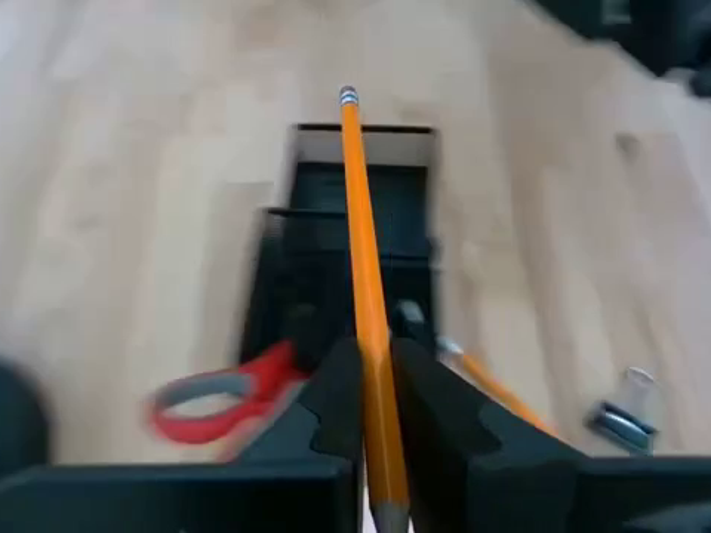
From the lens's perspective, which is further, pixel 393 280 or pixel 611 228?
pixel 611 228

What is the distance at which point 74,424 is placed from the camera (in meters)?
0.299

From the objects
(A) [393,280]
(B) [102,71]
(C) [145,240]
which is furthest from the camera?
(B) [102,71]

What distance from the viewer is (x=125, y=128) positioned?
1.336ft

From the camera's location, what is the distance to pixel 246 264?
0.350 m

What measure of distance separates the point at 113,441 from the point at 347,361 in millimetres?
271

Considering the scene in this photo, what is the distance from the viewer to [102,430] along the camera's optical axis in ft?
0.978

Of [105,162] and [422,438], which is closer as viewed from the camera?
[422,438]

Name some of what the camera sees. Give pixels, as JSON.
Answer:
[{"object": "thin orange pencil", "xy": [360, 253]}]

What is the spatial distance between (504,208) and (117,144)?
0.324m

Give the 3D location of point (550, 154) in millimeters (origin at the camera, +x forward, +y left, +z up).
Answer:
(392, -154, 89)

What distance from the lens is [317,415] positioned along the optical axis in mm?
69

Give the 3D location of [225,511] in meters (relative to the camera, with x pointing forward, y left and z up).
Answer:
(0.035, 0.010, -0.018)

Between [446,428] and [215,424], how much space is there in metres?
0.128

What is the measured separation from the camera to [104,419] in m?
0.301

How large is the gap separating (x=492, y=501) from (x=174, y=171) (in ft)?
1.273

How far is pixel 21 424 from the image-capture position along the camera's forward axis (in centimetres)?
27.4

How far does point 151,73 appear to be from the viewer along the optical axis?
0.435 meters
